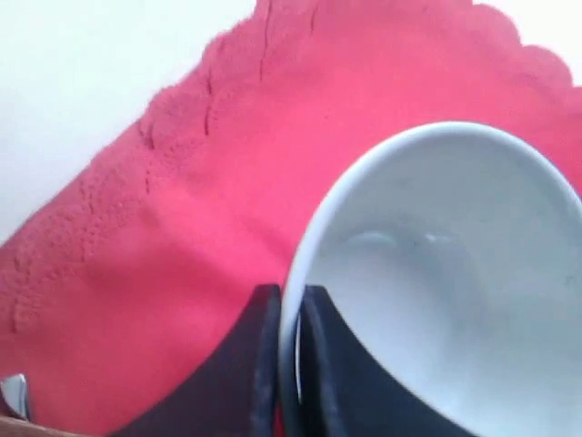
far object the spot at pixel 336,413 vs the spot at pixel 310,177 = spot at pixel 310,177
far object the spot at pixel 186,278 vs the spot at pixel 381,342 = spot at pixel 186,278
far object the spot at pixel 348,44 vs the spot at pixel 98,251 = spot at pixel 348,44
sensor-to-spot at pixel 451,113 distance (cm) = 23.6
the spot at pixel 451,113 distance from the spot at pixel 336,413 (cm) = 20.4
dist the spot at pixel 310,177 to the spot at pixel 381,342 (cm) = 8.4
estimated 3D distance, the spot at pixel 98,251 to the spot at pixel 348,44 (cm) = 15.6
